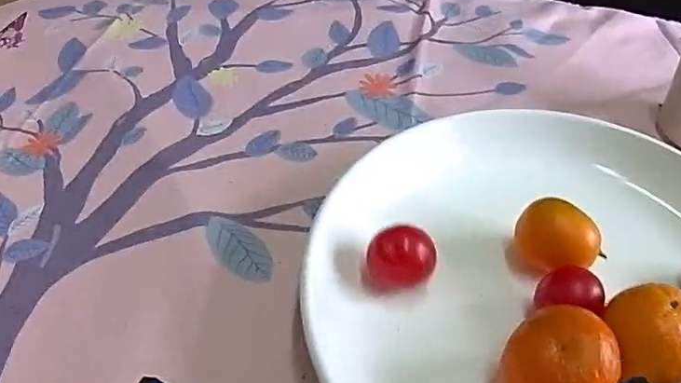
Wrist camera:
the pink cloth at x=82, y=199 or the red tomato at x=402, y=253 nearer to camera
Checking the pink cloth at x=82, y=199 against the red tomato at x=402, y=253, the one with less depth is the red tomato.
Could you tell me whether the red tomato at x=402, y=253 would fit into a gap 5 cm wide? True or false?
true
